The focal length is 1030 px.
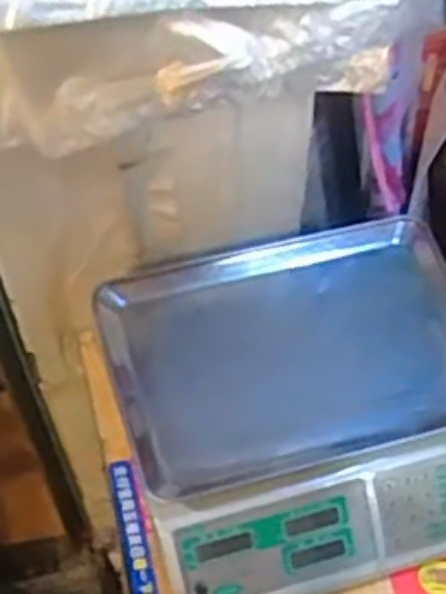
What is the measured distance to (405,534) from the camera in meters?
0.945

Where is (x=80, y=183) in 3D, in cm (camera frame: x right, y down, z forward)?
(-12.4, -9.8, 93.9)

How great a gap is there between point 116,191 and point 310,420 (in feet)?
0.987

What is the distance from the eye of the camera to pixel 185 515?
0.887 m

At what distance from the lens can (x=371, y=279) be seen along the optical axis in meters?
1.009

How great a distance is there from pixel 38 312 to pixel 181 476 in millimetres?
222

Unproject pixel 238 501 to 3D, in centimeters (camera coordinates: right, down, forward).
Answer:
(1.3, 18.0, 89.6)

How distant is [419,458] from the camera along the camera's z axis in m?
0.919

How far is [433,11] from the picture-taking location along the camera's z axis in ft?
2.449

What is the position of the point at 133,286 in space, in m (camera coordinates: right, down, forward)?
(-0.082, -0.008, 0.978)

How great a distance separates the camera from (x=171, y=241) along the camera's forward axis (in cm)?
106.1

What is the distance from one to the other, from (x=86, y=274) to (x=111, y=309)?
0.313 feet

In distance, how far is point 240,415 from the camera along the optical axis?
1.041 m

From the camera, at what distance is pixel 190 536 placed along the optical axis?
89.5 cm

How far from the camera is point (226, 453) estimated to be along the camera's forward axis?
104.6cm
